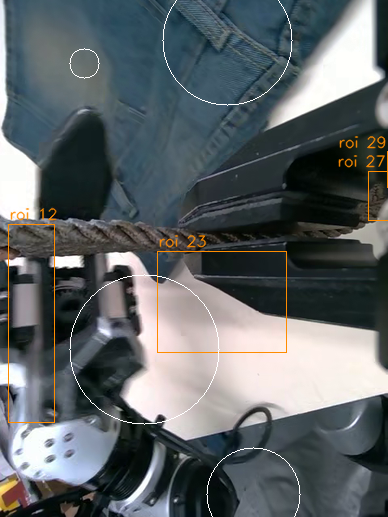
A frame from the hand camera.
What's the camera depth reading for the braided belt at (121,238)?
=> The depth of the braided belt at (121,238) is 7.5 centimetres.
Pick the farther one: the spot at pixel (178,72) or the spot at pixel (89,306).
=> In this photo, of the spot at pixel (178,72) and the spot at pixel (89,306), the more distant one is the spot at pixel (178,72).
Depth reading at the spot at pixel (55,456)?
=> The range from the camera to the spot at pixel (55,456) is 19.4 centimetres.
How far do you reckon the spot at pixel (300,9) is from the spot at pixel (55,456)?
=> The distance of the spot at pixel (300,9) from the spot at pixel (55,456) is about 29.9 centimetres.
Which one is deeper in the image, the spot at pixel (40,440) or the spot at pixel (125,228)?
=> From the camera's viewpoint, the farther of the spot at pixel (125,228) and the spot at pixel (40,440) is the spot at pixel (40,440).
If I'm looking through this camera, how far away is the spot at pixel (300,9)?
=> Relative to the camera, the spot at pixel (300,9) sits at a depth of 17.2 centimetres.
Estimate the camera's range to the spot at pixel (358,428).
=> Measured from the camera, the spot at pixel (358,428) is 34.9 centimetres away.
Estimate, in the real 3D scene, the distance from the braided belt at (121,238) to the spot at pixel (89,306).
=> The vector from the braided belt at (121,238) to the spot at pixel (89,306) has a length of 7.8 centimetres.
